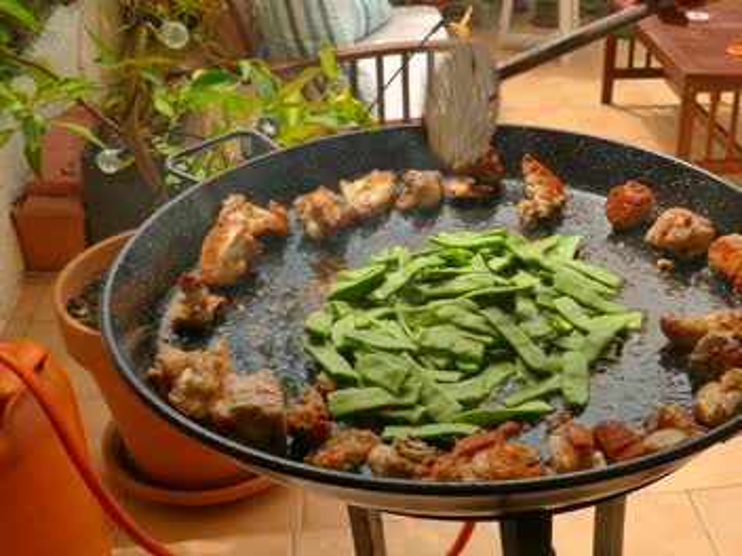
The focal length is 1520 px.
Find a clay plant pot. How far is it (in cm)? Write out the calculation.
Position in the image: (125, 405)
Endpoints: (62, 270), (197, 489)
Apparent size = sqrt((197 - 62)^2 + (489 - 270)^2) = 257 px
Real size: about 24.1 cm
Depth = focal length * real size / apparent size = 1520 * 24.1 / 257 = 142.5 cm
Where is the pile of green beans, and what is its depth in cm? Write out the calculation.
Position in the image: (466, 331)
Endpoints: (315, 356), (639, 314)
Apparent size = sqrt((639 - 315)^2 + (356 - 314)^2) = 327 px
Real size: about 22.1 cm
Depth = focal length * real size / apparent size = 1520 * 22.1 / 327 = 102.7 cm
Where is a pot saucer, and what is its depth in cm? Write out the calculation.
Position in the image: (163, 491)
Endpoints: (104, 460), (266, 489)
Apparent size = sqrt((266 - 104)^2 + (489 - 460)^2) = 165 px
Real size: about 16.1 cm
Depth = focal length * real size / apparent size = 1520 * 16.1 / 165 = 148.3 cm
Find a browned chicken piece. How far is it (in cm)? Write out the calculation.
Position in the image: (485, 458)
Endpoints: (418, 474), (534, 453)
Apparent size = sqrt((534 - 418)^2 + (474 - 453)^2) = 118 px
Real size: about 7.1 cm
Depth = focal length * real size / apparent size = 1520 * 7.1 / 118 = 91.5 cm
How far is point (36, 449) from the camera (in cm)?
120.3
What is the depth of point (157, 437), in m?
1.41
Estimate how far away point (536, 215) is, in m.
1.15
